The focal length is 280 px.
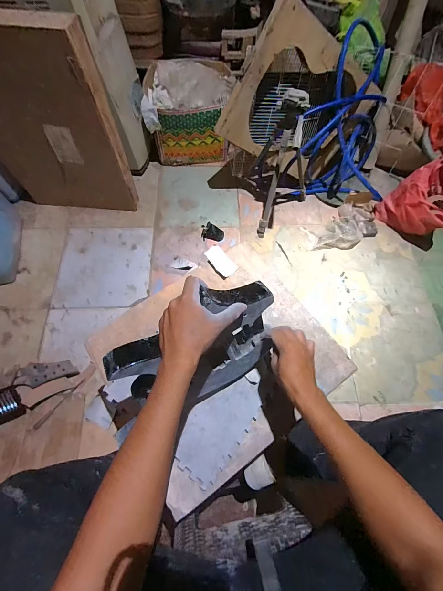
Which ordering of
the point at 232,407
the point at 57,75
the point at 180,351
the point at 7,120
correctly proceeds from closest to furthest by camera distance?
1. the point at 180,351
2. the point at 232,407
3. the point at 57,75
4. the point at 7,120

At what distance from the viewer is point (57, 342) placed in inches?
42.07

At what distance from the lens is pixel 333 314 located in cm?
113.6

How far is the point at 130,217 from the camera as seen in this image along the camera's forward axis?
1292 millimetres

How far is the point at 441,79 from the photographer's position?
43.38 inches

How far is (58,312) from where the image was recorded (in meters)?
1.116

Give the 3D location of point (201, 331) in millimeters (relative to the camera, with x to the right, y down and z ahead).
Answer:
(-29, 52, 399)

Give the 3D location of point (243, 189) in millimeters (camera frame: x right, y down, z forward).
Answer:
(112, -534, 1394)

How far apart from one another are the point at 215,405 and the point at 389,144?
1.433m

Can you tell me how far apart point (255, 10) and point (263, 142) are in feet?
2.056

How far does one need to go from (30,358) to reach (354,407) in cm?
122.6

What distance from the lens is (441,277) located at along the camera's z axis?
1235 millimetres

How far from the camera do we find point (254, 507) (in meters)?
0.886

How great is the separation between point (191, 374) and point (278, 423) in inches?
16.33

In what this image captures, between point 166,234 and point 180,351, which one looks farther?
point 166,234

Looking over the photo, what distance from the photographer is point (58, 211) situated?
4.266ft

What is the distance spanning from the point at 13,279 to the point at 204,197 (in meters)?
0.925

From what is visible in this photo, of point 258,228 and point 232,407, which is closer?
point 232,407

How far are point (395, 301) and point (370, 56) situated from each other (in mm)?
1009

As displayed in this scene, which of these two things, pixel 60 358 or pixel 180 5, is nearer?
pixel 60 358

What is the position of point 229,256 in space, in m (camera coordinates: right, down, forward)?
(0.022, -0.108, 0.765)

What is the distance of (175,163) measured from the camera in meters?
1.398

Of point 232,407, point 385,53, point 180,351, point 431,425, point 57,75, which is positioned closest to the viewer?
point 180,351
